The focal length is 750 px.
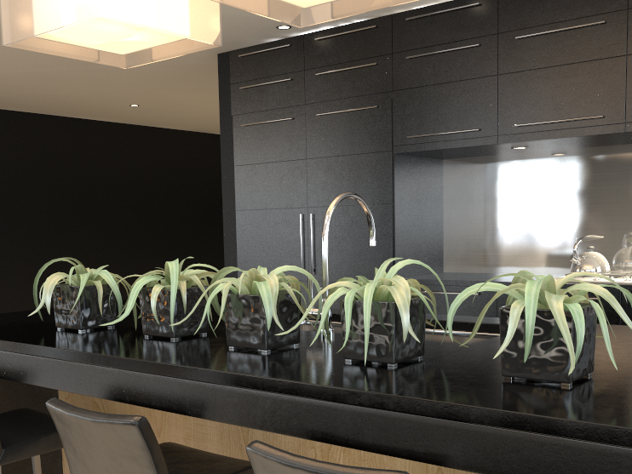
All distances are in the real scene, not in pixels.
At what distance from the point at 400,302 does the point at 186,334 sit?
32.6 inches

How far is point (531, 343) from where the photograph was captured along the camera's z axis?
148 centimetres

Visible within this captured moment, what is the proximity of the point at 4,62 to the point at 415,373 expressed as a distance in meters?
5.43

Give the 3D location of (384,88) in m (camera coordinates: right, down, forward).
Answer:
(0.44, -0.96, 5.02)

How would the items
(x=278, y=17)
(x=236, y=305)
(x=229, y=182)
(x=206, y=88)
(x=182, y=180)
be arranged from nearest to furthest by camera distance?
(x=236, y=305), (x=278, y=17), (x=229, y=182), (x=206, y=88), (x=182, y=180)

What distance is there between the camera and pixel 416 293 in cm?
169

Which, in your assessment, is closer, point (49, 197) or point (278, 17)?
point (278, 17)

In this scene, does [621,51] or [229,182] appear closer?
[621,51]

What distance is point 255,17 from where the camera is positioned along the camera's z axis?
16.4 ft

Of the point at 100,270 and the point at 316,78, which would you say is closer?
the point at 100,270

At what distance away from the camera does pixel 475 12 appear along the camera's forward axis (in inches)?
182

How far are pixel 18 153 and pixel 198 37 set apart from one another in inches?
249

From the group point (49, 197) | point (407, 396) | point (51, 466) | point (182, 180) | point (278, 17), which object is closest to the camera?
point (407, 396)

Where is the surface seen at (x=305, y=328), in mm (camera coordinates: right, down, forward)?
(-40, 349, 2835)

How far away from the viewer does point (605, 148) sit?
486 cm

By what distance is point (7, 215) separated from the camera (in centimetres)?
819

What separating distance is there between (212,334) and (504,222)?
3443 millimetres

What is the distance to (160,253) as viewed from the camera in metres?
9.93

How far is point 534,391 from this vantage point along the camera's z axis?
1.40 metres

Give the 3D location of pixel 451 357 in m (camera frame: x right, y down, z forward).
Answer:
(0.32, 0.29, 1.78)

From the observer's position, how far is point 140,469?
68.1 inches

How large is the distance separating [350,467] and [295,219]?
4.21 meters

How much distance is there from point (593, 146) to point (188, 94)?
422cm
